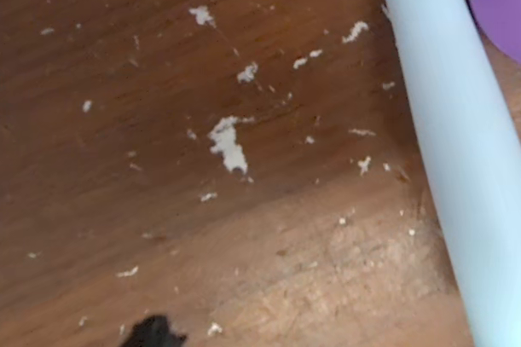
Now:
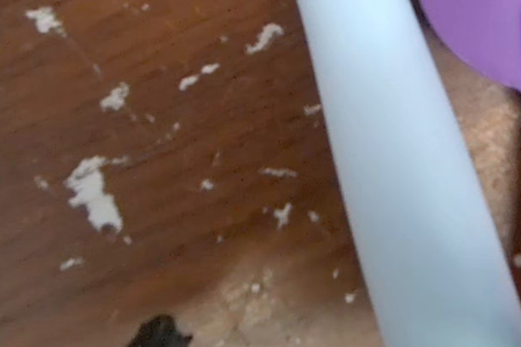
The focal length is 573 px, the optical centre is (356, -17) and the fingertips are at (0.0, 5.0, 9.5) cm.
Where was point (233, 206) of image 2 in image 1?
[328, 157]
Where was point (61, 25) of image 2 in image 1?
[213, 19]
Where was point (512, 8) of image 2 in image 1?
out of view
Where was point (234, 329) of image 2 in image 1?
[325, 253]
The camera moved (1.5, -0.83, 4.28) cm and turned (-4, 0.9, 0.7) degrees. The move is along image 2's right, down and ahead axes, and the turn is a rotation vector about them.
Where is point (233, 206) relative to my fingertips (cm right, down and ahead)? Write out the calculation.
In image 1: (328, 157)
Lens distortion: small
With the camera's turn undone = (328, 157) rotated by (4, -0.9, -0.7) degrees = (321, 115)
Shift in y = 115 - 206 = -91 px
Pixels from centre = 115 - (-17) = 132 px
Depth = (focal length · move down - pixels from centre · move ahead) / shift = (573 · (-0.83) - 132 · 4.28) / (-91) = (-475.59 - 564.96) / (-91) = -1040.55 / (-91) = 11.4 cm
Right of the camera ≈ -2.5 cm
Down from the camera ≈ 4.1 cm
Offset = (right, down, depth) - fingertips = (-2.5, 4.1, 11.4) - (0.0, 5.0, 9.5) = (-2.5, -0.9, 1.9) cm
Between the fingers? no
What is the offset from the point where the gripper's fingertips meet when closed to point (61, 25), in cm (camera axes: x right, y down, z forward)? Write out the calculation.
In image 1: (213, 19)
Lens distortion: small
With the camera's turn undone = (213, 19) rotated by (4, -0.9, -0.7) degrees = (204, -19)
Shift in x = 204 - 61 = 143 px
Pixels from centre = 204 - 356 = -152 px
Depth = (focal length · move right - pixels from centre · move ahead) / shift = (573 · 1.5 - (-152) · 4.28) / 143 = (859.5 - (-650.56)) / 143 = 1510.06 / 143 = 10.6 cm
Right of the camera = (x - centre x) · depth / focal length = (61 - 356) · 10.6 / 573 = -5.5 cm
Down from the camera = (y - centre y) · depth / focal length = (25 - (-17)) · 10.6 / 573 = 0.8 cm
Offset = (right, down, depth) - fingertips = (-5.5, 0.8, 10.6) - (0.0, 5.0, 9.5) = (-5.5, -4.2, 1.1) cm
Between the fingers? no
